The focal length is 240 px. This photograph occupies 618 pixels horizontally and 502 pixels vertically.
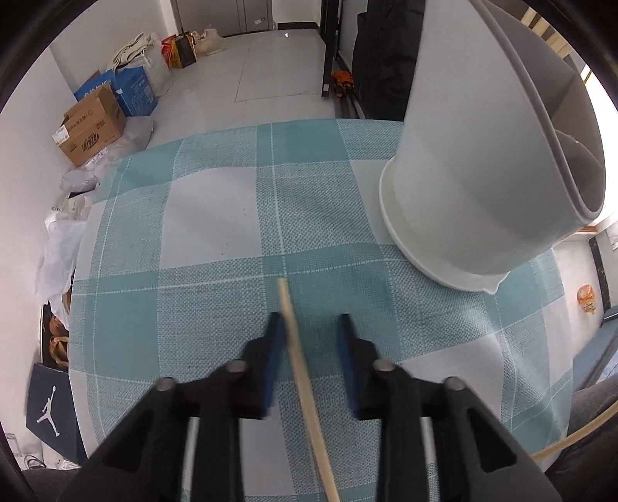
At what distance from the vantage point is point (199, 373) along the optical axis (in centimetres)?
11.2

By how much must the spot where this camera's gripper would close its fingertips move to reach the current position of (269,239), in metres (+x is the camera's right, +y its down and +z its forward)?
(-0.023, -0.049, 0.010)

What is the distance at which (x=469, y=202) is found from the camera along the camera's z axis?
0.072m

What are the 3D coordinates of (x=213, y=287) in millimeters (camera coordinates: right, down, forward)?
(-55, 13, 130)

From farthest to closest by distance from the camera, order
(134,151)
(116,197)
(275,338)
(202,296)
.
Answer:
1. (134,151)
2. (116,197)
3. (202,296)
4. (275,338)

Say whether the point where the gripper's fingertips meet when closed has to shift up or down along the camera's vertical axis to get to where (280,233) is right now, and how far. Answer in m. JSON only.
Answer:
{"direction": "up", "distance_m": 0.053}

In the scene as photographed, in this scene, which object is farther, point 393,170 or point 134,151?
point 134,151

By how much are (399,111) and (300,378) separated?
1.382 feet

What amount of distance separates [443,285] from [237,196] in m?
0.146

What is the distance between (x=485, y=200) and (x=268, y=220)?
0.390ft

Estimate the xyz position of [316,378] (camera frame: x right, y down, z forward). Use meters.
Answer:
(0.004, 0.060, 0.114)

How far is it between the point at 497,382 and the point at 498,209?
0.411ft

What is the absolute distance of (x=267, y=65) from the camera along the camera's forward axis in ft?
3.150

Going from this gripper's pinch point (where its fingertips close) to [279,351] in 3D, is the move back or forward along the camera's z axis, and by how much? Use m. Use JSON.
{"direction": "back", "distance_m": 0.031}

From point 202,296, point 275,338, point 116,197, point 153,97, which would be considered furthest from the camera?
point 153,97

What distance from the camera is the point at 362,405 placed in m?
0.066

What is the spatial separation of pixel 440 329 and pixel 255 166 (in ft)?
0.542

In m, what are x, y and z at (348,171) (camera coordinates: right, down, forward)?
(0.029, -0.067, 0.162)

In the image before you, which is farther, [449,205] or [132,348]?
[132,348]

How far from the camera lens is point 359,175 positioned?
6.34 inches

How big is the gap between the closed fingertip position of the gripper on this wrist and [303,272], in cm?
3.0

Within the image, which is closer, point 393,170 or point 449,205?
point 449,205

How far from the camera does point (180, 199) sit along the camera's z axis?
5.89 inches

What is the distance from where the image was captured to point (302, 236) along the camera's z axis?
14.2 centimetres

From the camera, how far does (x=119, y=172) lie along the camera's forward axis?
160 mm

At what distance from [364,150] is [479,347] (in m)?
0.168

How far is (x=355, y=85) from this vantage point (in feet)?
1.337
